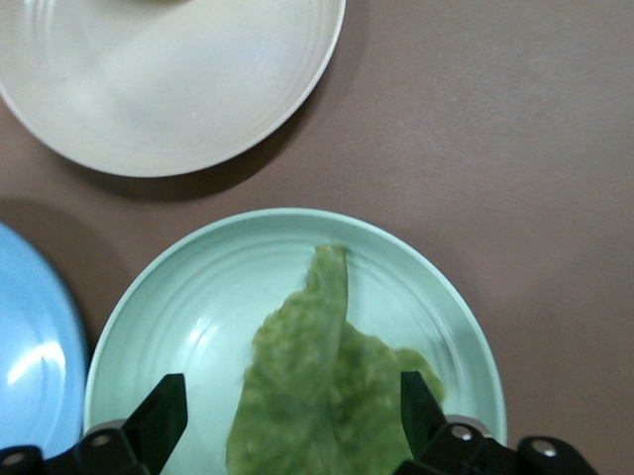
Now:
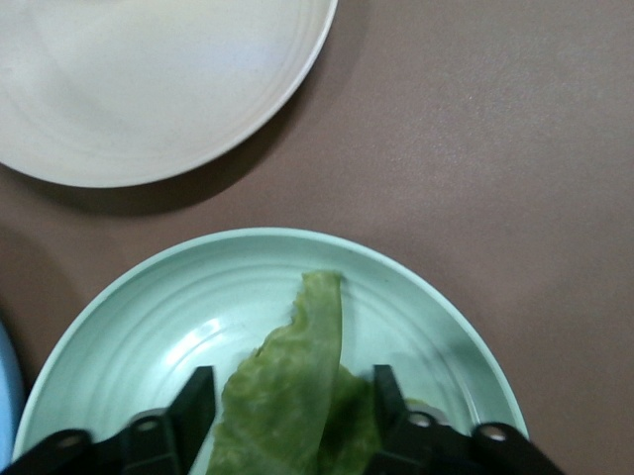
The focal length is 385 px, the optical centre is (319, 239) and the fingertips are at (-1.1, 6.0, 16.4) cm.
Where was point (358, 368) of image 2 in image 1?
[361, 324]
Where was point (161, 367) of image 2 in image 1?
[198, 326]
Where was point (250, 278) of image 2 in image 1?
[271, 250]
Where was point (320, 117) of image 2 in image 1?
[328, 116]
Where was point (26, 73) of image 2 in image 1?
[79, 82]
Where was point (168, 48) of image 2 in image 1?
[199, 59]
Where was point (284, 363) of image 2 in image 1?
[301, 317]
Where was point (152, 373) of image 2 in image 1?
[190, 331]
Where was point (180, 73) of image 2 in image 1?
[209, 80]
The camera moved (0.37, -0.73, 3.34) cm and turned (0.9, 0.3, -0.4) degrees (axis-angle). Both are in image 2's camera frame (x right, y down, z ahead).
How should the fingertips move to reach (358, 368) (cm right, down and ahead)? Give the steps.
Match in image 1: (361, 324)
Lens distortion: small
Corrected for the turn = (361, 324) rotated by (-0.9, -0.3, 0.4) degrees = (358, 331)
Parallax in y = 331 − 368 = -37 px
Pixels from centre = 331 − 239 = 92 px
Depth = (focal length × move down − pixels from centre × move ahead) ÷ parallax = (385 × (-0.73) − 92 × 3.34) ÷ (-37) = (-281.05 − 307.28) ÷ (-37) = -588.33 ÷ (-37) = 15.9 cm
Right of the camera = (x − centre x) × depth ÷ focal length = (358 − 319) × 15.9 ÷ 385 = 1.6 cm
Down from the camera = (y − centre y) × depth ÷ focal length = (368 − 239) × 15.9 ÷ 385 = 5.3 cm
Offset = (right, down, depth) − fingertips = (1.6, 5.3, 15.9) − (-1.1, 6.0, 16.4) = (2.7, -0.7, -0.5) cm
Between the fingers? maybe
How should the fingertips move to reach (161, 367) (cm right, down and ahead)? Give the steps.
Match in image 1: (198, 326)
Lens distortion: small
Corrected for the turn = (198, 326) rotated by (-0.9, -0.3, 0.4) degrees = (195, 332)
Parallax in y = 332 − 367 = -35 px
Pixels from centre = 332 − 239 = 93 px
Depth = (focal length × move down − pixels from centre × move ahead) ÷ parallax = (385 × (-0.73) − 93 × 3.34) ÷ (-35) = (-281.05 − 310.62) ÷ (-35) = -591.67 ÷ (-35) = 16.9 cm
Right of the camera = (x − centre x) × depth ÷ focal length = (161 − 319) × 16.9 ÷ 385 = -6.9 cm
Down from the camera = (y − centre y) × depth ÷ focal length = (367 − 239) × 16.9 ÷ 385 = 5.6 cm
Offset = (right, down, depth) − fingertips = (-6.9, 5.6, 16.9) − (-1.1, 6.0, 16.4) = (-5.8, -0.4, 0.5) cm
Between the fingers? no
